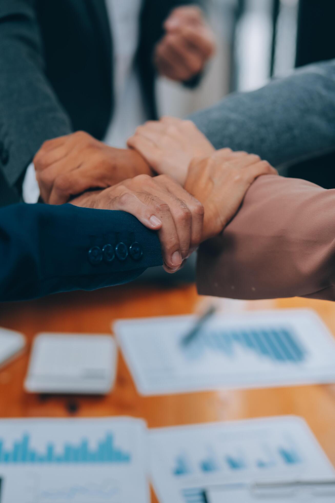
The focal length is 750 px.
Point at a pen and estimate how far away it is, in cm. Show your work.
Pixel: (198, 325)
Edge pixels: (183, 344), (214, 305)
Size in the image = √((214 - 183)² + (344 - 305)²) = 50 px
Actual size ≈ 6.5 cm
Depth = focal length · actual size / size in the image = 750 · 6.5 / 50 = 97.5 cm
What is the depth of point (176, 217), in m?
0.536
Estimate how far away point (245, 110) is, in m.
0.692
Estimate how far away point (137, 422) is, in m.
0.784
